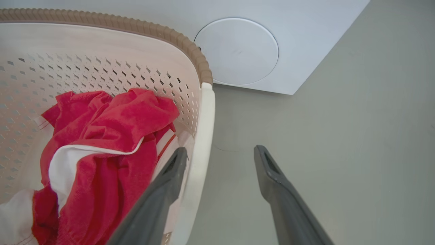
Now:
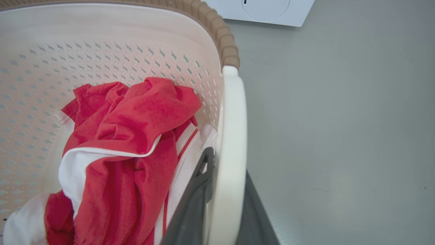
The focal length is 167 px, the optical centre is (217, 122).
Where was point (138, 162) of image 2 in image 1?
moved
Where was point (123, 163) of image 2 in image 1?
moved
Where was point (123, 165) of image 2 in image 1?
moved
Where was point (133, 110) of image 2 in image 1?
moved
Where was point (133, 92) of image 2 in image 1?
moved
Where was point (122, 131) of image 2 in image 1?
moved
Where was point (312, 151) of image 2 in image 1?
out of view
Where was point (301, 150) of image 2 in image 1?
out of view
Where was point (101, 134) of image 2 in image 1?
moved
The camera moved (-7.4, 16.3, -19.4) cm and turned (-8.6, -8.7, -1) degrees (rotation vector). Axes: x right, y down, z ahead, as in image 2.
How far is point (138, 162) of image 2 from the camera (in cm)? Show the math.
Match in image 1: it moved, so can't triangulate
Depth ≈ 12.7 cm
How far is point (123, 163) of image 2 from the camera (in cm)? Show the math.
Match in image 1: it moved, so can't triangulate
Depth ≈ 12.5 cm
